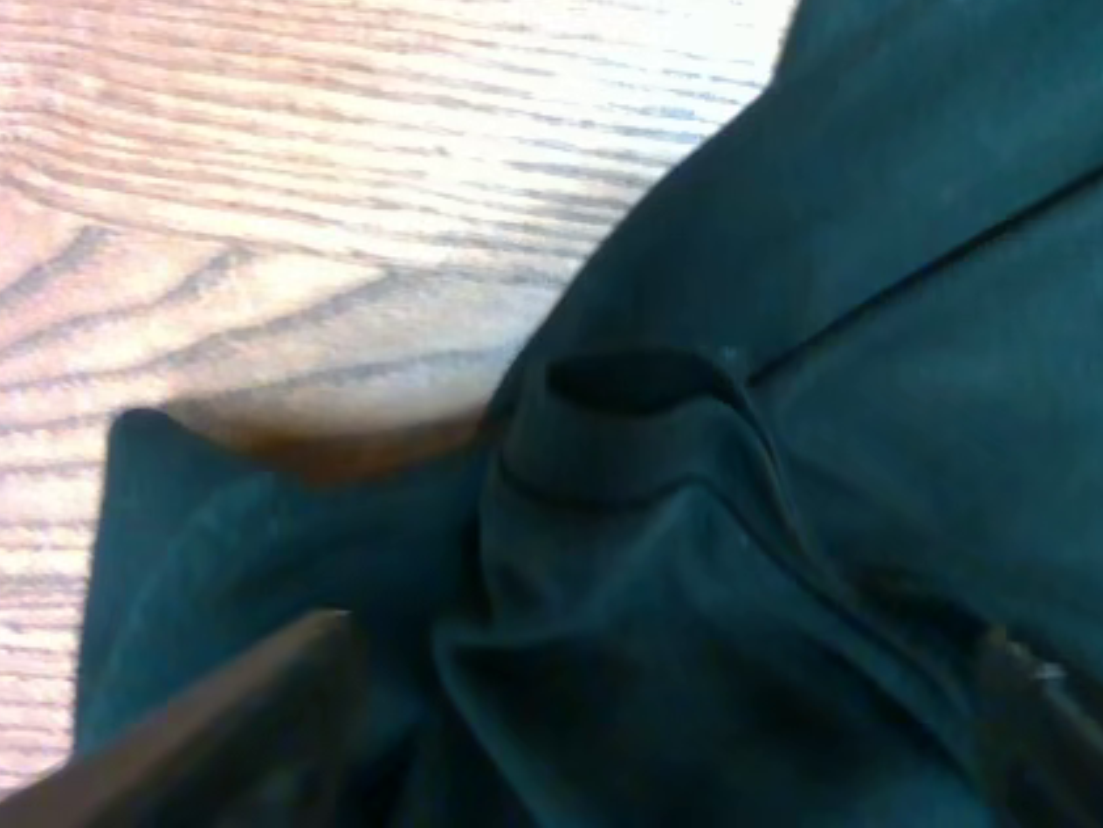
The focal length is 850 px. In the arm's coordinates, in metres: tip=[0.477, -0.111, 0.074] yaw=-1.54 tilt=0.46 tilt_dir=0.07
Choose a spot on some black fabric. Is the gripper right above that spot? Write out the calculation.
Black fabric: pixel (1023, 352)
Where the gripper would land: (676, 534)
Offset right in the picture ≈ 0.067 m
Offset up in the picture ≈ 0.036 m
Picture right, in the arm's axes = (cos(yaw), sin(yaw)) = (cos(-1.54), sin(-1.54)) = (0.031, -1.000)
Picture up, in the arm's axes = (-sin(yaw), cos(yaw)) = (1.000, 0.031)
Move = offset right × picture right + offset up × picture up = 0.067 × (0.031, -1.000) + 0.036 × (1.000, 0.031) = (0.038, -0.066) m
New position = tip + move = (0.477, -0.111) + (0.038, -0.066) = (0.515, -0.177) m
Length of the move = √(0.038² + (-0.066)²) = 0.076 m
Lined up (within 0.02 m)? 0.076 ≥ 0.02, so no
